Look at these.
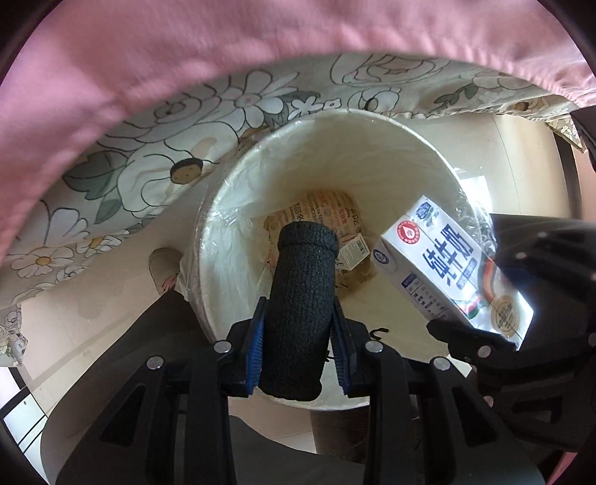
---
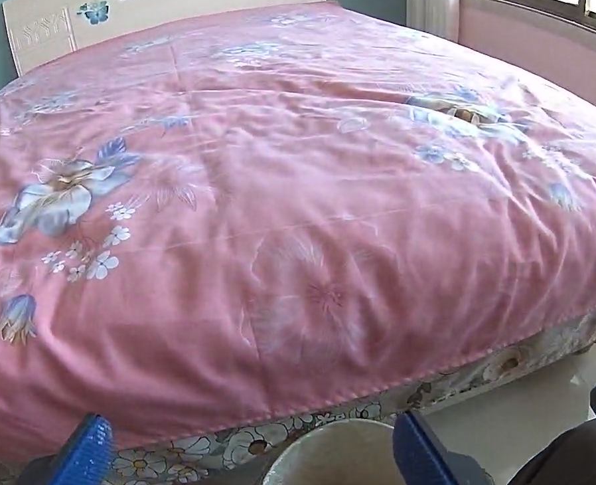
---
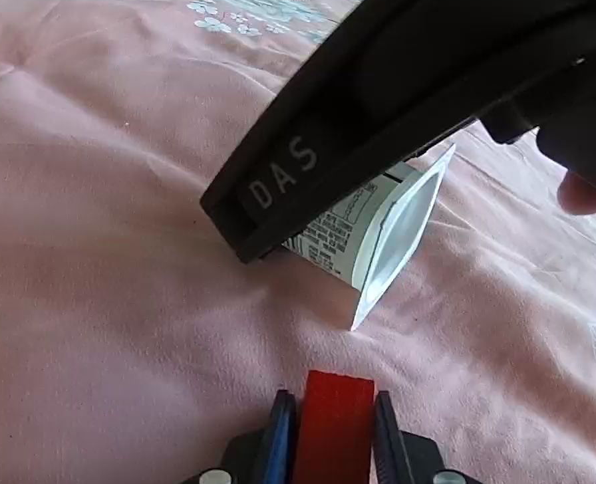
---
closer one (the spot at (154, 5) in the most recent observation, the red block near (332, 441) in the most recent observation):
red block near (332, 441) in the most recent observation
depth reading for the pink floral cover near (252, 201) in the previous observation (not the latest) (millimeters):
402
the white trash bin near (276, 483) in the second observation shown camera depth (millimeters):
440
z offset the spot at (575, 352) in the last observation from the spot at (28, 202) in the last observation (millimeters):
38
